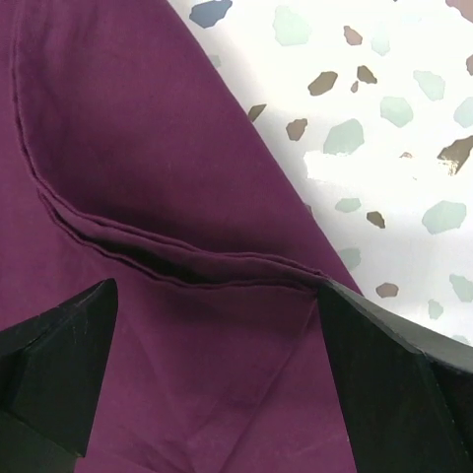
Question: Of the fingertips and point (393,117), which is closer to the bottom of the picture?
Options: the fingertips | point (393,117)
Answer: the fingertips

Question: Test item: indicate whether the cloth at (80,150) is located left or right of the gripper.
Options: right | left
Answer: left

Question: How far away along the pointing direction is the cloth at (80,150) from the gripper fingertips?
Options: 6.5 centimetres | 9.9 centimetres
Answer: 6.5 centimetres

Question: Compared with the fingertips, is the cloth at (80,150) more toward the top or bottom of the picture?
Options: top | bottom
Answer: top

